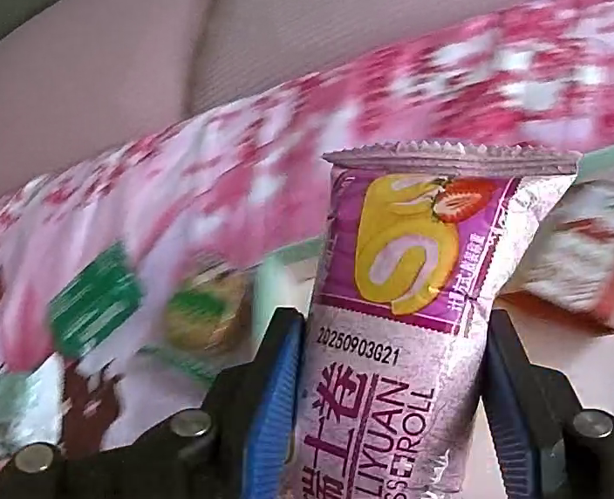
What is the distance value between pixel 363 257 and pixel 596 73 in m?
0.261

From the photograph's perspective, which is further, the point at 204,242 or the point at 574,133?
the point at 204,242

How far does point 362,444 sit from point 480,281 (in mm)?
39

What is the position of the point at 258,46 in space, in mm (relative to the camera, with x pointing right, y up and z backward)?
(-48, 185, -470)

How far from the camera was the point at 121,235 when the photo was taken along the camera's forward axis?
0.387 metres

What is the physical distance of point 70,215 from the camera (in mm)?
428

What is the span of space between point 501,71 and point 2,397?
403mm

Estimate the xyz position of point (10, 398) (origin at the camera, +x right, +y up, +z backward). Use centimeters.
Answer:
(-20.3, -10.5, -31.5)

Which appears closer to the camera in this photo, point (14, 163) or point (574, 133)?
point (574, 133)

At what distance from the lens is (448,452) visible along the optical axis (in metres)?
0.096

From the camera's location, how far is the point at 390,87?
1.142ft

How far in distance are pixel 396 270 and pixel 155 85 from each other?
52.1 centimetres

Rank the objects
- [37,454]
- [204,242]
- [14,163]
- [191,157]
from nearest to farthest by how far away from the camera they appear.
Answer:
[37,454], [204,242], [191,157], [14,163]

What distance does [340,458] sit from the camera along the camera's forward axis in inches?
3.96

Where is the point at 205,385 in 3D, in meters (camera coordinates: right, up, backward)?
(-0.057, -0.075, -0.286)

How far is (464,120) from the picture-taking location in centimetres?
30.4

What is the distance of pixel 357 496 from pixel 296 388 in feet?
0.085

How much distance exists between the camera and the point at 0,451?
30.7 cm

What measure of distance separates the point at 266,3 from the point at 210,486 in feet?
1.677

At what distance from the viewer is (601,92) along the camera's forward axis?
273 mm

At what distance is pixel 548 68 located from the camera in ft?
0.981

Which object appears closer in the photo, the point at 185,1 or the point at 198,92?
the point at 198,92

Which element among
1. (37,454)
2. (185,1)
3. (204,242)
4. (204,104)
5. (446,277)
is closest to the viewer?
(37,454)
